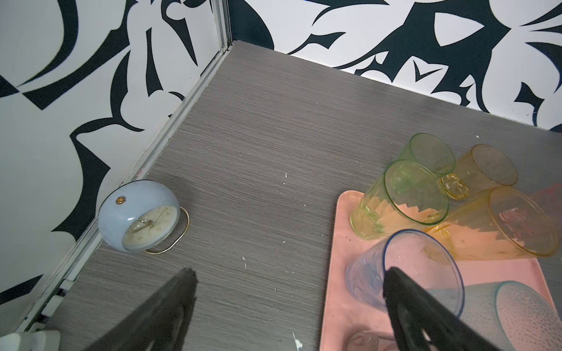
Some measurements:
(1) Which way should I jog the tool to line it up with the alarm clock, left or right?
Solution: left
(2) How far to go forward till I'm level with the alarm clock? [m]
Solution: 0.137 m
